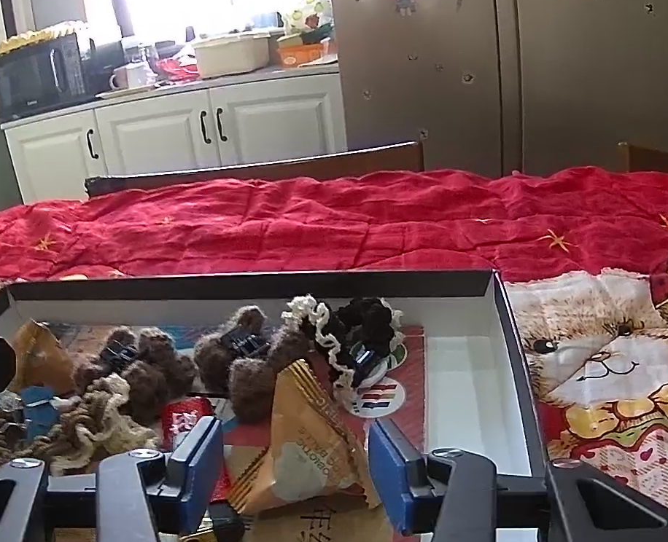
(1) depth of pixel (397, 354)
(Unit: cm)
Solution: Roughly 27.6 centimetres.
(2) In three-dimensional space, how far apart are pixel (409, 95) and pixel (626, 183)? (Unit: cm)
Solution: Roughly 88.9 centimetres.
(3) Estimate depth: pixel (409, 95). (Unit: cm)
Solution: Roughly 129.2 centimetres.
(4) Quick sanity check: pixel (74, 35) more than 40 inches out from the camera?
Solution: Yes.
